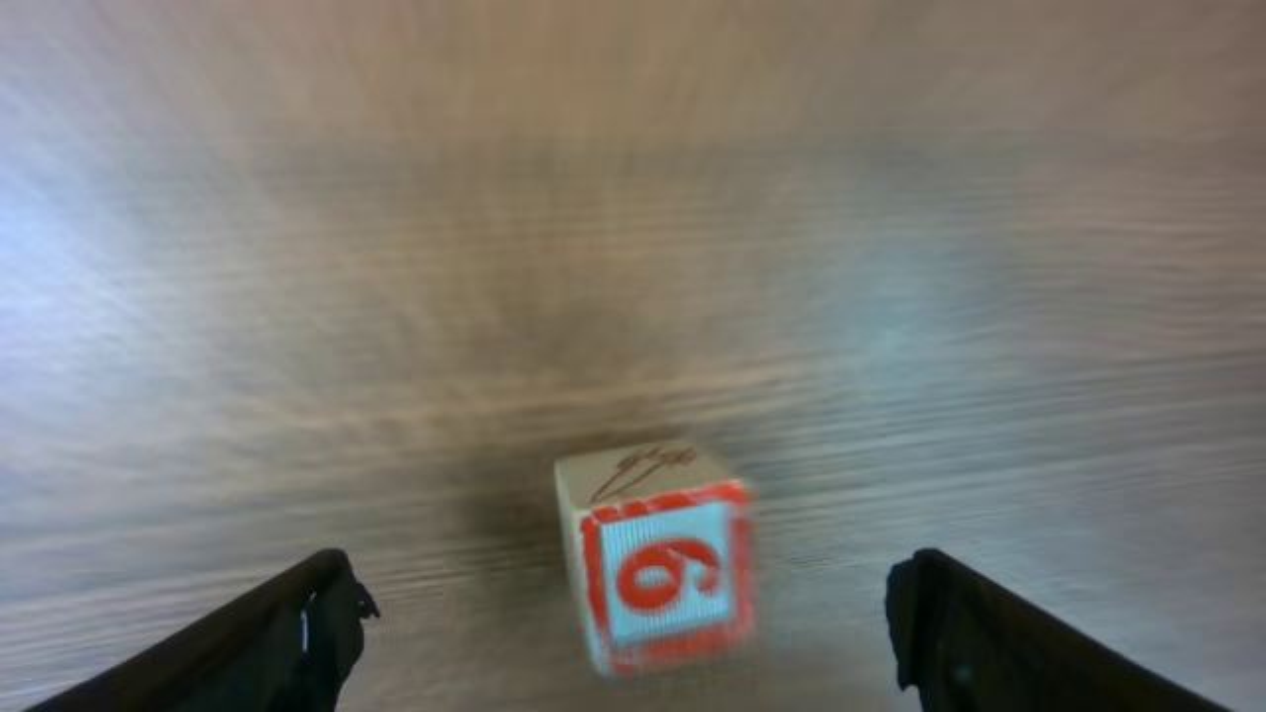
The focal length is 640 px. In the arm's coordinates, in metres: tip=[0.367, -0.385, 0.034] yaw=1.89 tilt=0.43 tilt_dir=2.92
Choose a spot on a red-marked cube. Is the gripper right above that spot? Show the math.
Red-marked cube: at (653, 501)
Spot straight below the gripper: (611, 552)
Offset right in the picture ≈ 0.007 m
Offset up in the picture ≈ 0.008 m
Picture right, in the arm's axes = (cos(yaw), sin(yaw)) = (cos(1.89), sin(1.89)) = (-0.314, 0.949)
Picture up, in the arm's axes = (-sin(yaw), cos(yaw)) = (-0.949, -0.314)
Move = offset right · picture right + offset up · picture up = 0.007 · (-0.314, 0.949) + 0.008 · (-0.949, -0.314) = (-0.010, 0.004) m
Target = tip + move = (0.367, -0.385) + (-0.010, 0.004) = (0.357, -0.381) m
Length of the move = √((-0.010)² + 0.004²) = 0.011 m
Lined up (within 0.02 m)? 0.011 < 0.02, so yes
